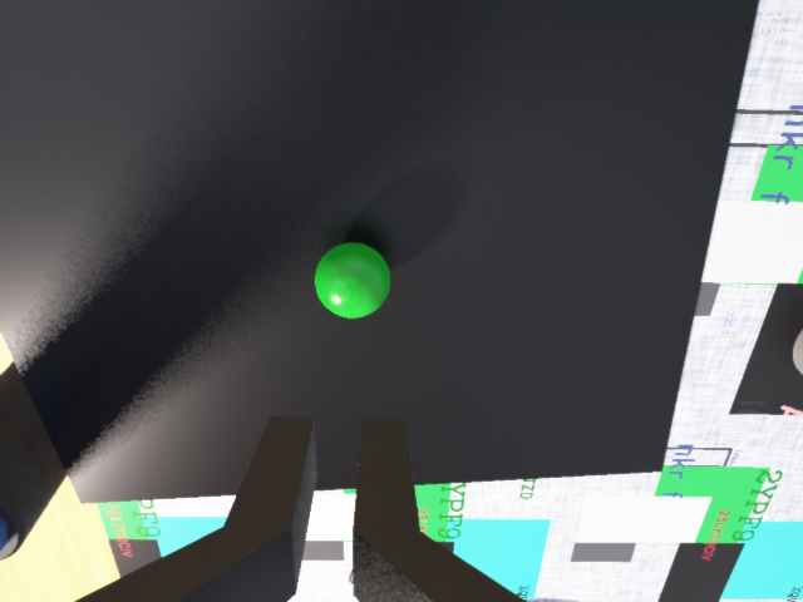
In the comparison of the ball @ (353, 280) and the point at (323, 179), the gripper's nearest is the ball @ (353, 280).
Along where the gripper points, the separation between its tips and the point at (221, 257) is 211 millimetres.
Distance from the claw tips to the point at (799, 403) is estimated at 382 millimetres.
